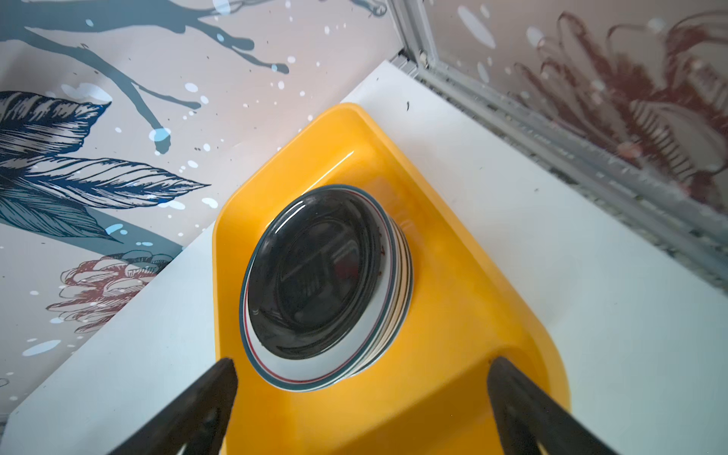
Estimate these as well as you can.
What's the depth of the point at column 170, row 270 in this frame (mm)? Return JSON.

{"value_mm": 499}

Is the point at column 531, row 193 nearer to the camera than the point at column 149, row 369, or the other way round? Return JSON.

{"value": "point at column 531, row 193"}

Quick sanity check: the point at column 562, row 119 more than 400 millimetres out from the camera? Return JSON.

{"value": false}

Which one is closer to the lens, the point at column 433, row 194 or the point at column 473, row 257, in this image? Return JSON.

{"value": "point at column 473, row 257"}

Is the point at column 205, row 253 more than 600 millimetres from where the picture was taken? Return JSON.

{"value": false}

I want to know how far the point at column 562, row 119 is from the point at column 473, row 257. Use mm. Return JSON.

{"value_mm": 224}

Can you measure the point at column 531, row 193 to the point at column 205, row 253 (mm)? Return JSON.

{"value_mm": 505}

